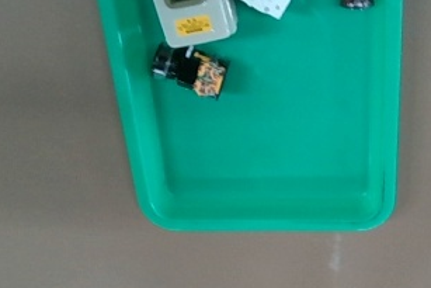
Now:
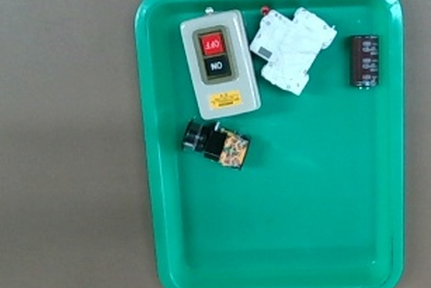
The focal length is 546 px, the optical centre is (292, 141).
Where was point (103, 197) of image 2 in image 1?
[75, 122]
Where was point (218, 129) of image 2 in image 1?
[190, 55]
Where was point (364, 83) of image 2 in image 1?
[356, 4]
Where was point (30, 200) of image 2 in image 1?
[0, 124]
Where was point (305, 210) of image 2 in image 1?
[291, 139]
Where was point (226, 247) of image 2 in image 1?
[209, 175]
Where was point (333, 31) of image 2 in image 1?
out of view
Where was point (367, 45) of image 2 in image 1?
out of view
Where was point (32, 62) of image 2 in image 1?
out of view
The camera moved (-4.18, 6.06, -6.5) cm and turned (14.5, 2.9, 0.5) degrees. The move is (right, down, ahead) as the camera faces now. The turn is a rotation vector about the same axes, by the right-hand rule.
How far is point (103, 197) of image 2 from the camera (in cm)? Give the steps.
Same point in image 1: (75, 122)
Lens distortion: small
With the camera's turn undone = (75, 122) rotated by (-14.5, -2.9, -0.5) degrees = (37, 265)
Parallax in y = 265 - 197 = 68 px
Pixels from centre = 265 - 141 = 124 px
Depth = (focal length × move down - pixels from centre × move ahead) / parallax = (546 × 6.06 - 124 × (-6.5)) / 68 = (3308.76 - (-806)) / 68 = 4114.76 / 68 = 60.5 cm
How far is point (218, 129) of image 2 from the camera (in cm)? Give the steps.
Same point in image 1: (190, 55)
Lens distortion: small
With the camera's turn undone = (190, 55) rotated by (-14.5, -2.9, -0.5) degrees = (162, 195)
Parallax in y = 195 - 129 = 66 px
Pixels from centre = 195 - 141 = 54 px
Depth = (focal length × move down - pixels from centre × move ahead) / parallax = (546 × 6.06 - 54 × (-6.5)) / 66 = (3308.76 - (-351)) / 66 = 3659.76 / 66 = 55.5 cm
